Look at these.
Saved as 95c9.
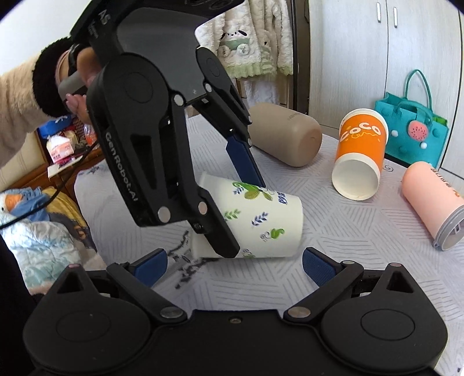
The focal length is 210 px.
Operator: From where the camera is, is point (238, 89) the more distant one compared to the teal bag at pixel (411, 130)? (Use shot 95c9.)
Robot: yes
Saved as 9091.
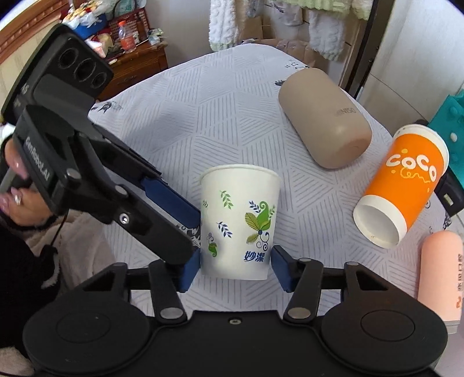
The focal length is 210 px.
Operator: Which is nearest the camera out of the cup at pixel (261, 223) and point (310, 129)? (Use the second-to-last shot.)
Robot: the cup at pixel (261, 223)
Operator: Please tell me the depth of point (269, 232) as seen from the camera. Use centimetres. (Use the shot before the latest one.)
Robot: 14.7 cm
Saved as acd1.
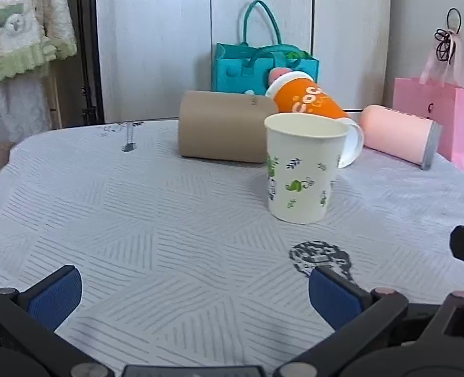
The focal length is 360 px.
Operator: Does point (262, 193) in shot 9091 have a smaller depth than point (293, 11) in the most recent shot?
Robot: yes
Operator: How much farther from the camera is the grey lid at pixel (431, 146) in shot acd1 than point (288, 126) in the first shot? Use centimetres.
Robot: 14.2 cm
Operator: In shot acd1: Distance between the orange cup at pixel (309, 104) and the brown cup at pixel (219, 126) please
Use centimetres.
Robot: 12.1 cm
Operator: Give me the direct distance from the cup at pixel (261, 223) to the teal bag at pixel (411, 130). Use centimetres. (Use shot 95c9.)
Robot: 71.6 cm
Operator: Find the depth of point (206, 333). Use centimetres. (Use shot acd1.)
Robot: 18.9 cm
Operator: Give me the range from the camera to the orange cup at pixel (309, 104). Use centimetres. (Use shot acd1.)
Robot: 41.0 cm
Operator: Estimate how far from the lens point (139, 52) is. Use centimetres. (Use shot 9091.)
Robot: 72.5 cm
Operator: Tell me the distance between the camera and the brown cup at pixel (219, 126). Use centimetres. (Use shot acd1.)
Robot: 36.3 cm
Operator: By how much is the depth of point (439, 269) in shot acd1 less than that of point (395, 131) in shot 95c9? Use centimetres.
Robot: 32.3 cm
